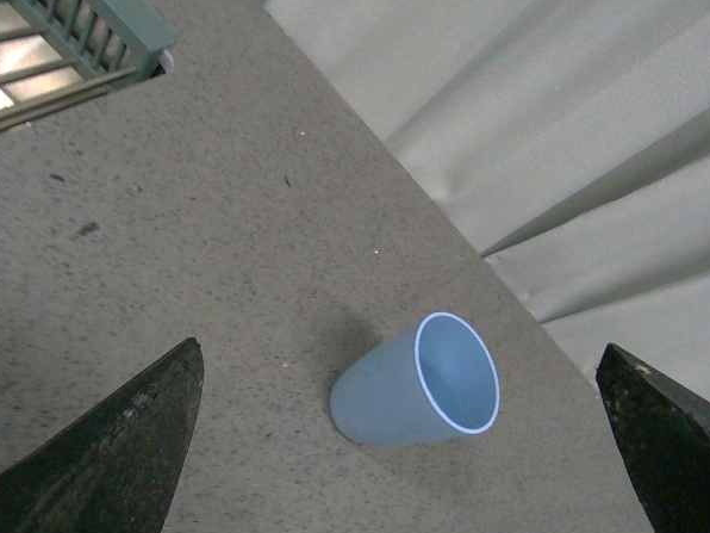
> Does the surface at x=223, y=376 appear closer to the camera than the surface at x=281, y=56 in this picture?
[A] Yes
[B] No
A
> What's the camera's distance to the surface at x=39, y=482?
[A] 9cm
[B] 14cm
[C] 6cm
C
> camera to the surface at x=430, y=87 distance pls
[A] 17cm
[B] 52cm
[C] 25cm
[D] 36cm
B
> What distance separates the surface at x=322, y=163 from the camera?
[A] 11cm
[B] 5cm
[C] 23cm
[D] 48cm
D
